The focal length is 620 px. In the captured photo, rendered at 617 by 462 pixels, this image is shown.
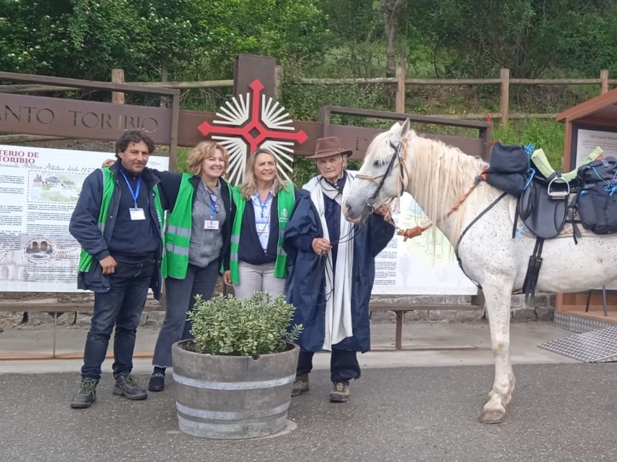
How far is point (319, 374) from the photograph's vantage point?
512cm

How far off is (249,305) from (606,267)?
235cm

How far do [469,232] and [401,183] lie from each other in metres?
0.55

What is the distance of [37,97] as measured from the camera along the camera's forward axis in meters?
5.07

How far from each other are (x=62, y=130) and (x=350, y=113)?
8.36 feet

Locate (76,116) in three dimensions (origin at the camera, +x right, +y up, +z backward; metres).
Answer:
(-1.95, 0.96, -5.16)

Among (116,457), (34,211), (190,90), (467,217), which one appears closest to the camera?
(116,457)

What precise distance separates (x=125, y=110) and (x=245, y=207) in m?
1.75

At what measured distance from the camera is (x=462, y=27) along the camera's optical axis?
1569 cm

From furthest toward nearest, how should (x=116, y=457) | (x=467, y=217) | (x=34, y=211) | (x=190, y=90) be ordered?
(x=190, y=90)
(x=34, y=211)
(x=467, y=217)
(x=116, y=457)

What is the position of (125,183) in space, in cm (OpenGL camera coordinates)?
(-122, 32, -411)

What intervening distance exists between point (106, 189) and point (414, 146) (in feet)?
6.76

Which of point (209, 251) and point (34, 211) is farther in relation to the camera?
point (34, 211)

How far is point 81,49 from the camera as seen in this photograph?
11343 millimetres

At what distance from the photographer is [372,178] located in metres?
4.04

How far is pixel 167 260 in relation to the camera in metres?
4.29

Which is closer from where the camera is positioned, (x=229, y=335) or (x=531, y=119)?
(x=229, y=335)

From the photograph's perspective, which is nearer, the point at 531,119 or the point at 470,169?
the point at 470,169

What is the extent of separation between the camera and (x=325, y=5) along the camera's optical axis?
1893 cm

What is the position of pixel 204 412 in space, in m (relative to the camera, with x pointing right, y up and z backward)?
(-0.59, -1.04, -3.52)

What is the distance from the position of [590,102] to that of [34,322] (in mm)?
6464

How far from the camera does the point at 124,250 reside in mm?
4004

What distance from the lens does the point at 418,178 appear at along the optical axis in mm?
4174
